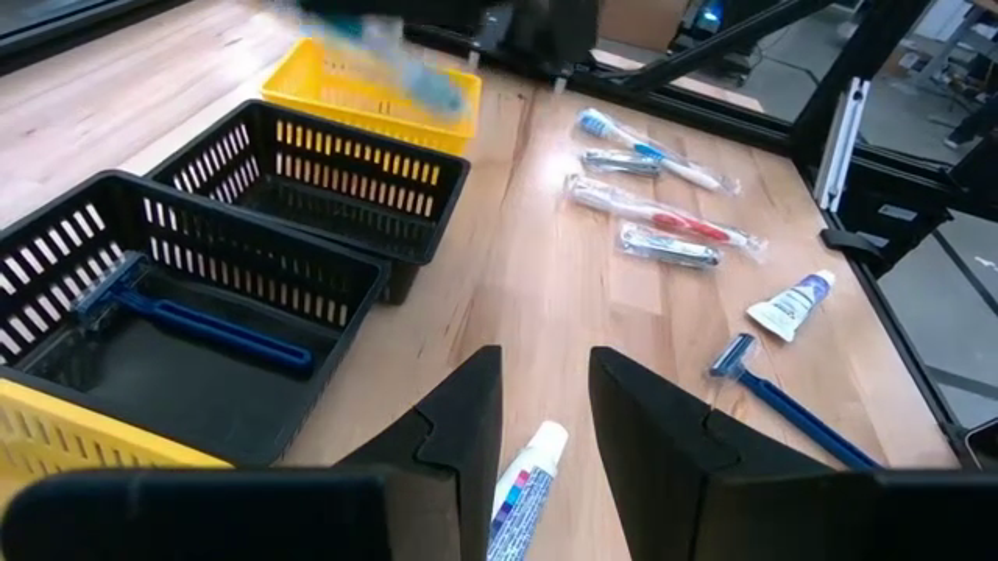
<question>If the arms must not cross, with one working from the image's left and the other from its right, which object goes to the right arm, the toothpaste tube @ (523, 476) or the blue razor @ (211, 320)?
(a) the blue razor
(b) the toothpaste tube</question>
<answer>b</answer>
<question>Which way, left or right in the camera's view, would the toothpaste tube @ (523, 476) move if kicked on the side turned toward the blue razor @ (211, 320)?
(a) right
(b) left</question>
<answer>a</answer>
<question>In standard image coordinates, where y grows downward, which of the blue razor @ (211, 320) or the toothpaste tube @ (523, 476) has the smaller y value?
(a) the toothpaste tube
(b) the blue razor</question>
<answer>b</answer>
